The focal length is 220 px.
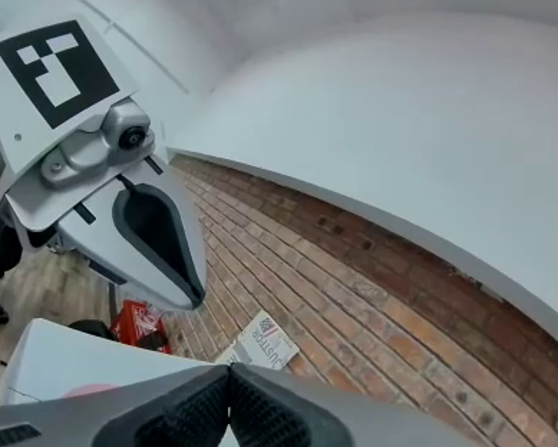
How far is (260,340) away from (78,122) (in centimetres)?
72.8

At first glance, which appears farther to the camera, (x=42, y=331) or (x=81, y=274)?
(x=81, y=274)

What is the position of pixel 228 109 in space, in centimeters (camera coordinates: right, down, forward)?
(-41.4, -104.7, 187.7)

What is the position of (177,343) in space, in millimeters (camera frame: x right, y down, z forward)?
(-480, 579, 873)

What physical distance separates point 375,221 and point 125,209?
28.16 inches

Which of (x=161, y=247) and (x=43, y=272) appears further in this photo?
(x=43, y=272)

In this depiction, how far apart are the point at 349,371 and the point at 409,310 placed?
9.50 inches

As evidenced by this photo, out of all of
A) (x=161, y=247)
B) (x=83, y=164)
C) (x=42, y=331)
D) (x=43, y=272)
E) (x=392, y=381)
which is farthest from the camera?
(x=43, y=272)

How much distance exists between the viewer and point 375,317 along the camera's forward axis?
0.595 metres

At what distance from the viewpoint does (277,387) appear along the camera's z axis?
7.4cm

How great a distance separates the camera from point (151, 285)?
0.107m

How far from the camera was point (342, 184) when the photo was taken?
746mm

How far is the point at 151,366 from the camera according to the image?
42.1 centimetres

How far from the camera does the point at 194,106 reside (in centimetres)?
275.6

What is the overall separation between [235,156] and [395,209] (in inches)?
36.68

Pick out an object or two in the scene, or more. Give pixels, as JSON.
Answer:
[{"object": "pink plate", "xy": [92, 390]}]

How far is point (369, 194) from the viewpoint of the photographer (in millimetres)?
671

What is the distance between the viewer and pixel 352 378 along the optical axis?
516 mm
